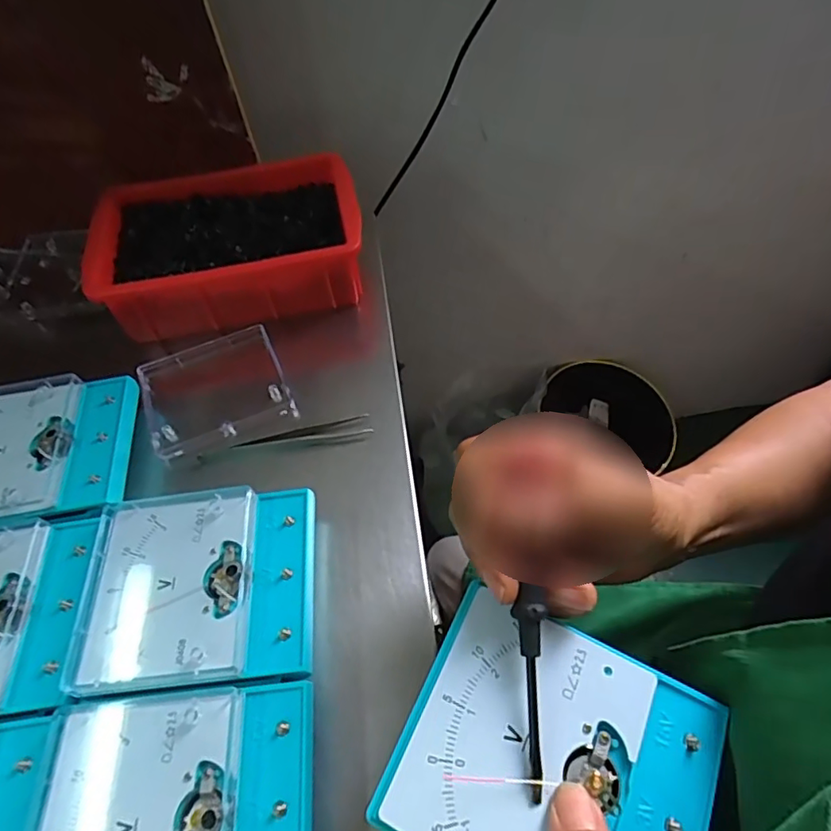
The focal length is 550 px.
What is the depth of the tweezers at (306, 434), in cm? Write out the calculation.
Opposite edges: (233, 447), (369, 417)
Real size across the view ≈ 9.4 cm
Size in the image = √((369 − 233)² + (447 − 417)²) = 139 px
Depth = focal length × real size ÷ size in the image = 550 × 9.4 ÷ 139 = 37.2 cm
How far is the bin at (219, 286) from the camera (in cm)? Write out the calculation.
Opposite edges: (81, 274), (362, 227)
Real size across the view ≈ 23.2 cm
Size in the image = √((362 − 81)² + (274 − 227)²) = 285 px
Depth = focal length × real size ÷ size in the image = 550 × 23.2 ÷ 285 = 44.8 cm
